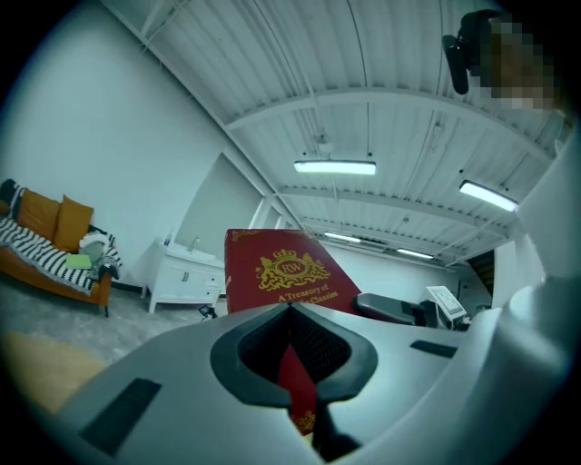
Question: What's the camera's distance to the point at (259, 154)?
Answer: 2515 mm

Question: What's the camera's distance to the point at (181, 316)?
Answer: 1372 mm

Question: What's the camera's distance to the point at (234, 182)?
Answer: 2552 mm

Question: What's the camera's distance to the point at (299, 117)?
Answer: 1582 mm

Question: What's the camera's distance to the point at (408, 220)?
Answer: 3144 mm

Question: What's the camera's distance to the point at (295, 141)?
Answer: 2000 mm

